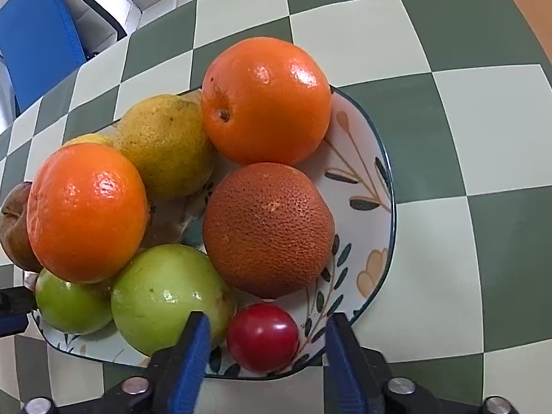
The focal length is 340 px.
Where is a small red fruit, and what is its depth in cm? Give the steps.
Location: (262, 337)
Opposite edges: (232, 318), (293, 359)
Size in the image = √((293 - 232)² + (359 - 318)²) = 73 px
True size ≈ 2.9 cm
Distance from the camera = focal length · true size / size in the image = 340 · 2.9 / 73 = 13.5 cm
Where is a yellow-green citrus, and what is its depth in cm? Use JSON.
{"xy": [166, 151], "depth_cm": 14.8}
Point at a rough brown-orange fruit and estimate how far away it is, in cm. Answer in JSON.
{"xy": [267, 229], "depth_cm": 11.9}
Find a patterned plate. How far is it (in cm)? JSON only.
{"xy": [370, 214], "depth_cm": 13.7}
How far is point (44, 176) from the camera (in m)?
0.12
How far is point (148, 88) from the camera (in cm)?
24.0
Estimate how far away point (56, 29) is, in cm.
63.9
